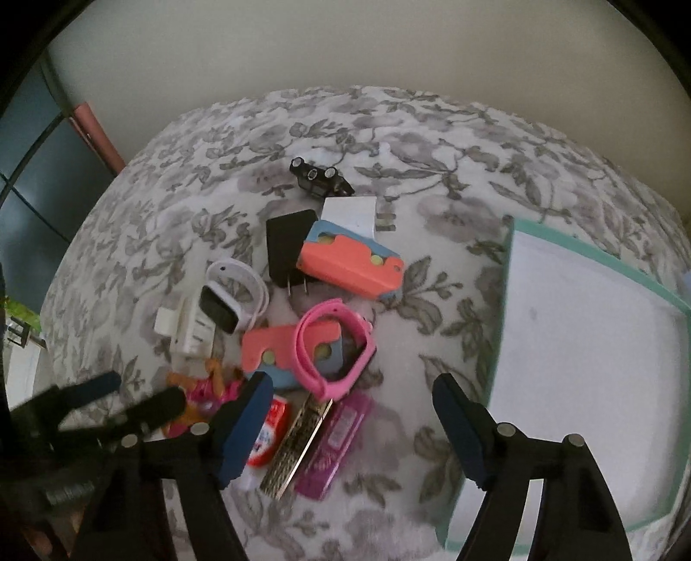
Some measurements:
**Question:** the spot at (209, 471) or the spot at (325, 92) nearer to camera
**Answer:** The spot at (209, 471), by the look of it.

**Question:** Distance from the spot at (392, 143) to the spot at (401, 517)? Use centimeters. A rough figure will do.
**Answer:** Approximately 35 cm.

**Question:** which is deeper the spot at (401, 517) or the spot at (392, 143)
**Answer:** The farther one is the spot at (392, 143).

**Question:** Now determine: the spot at (446, 190) or the spot at (416, 318), which is farther from the camera?
**Answer:** The farther one is the spot at (446, 190).

**Question:** Could you estimate how far the spot at (409, 319) is from the camera? Use centimeters. A rough figure will do.
**Answer:** Depth: 18 cm.

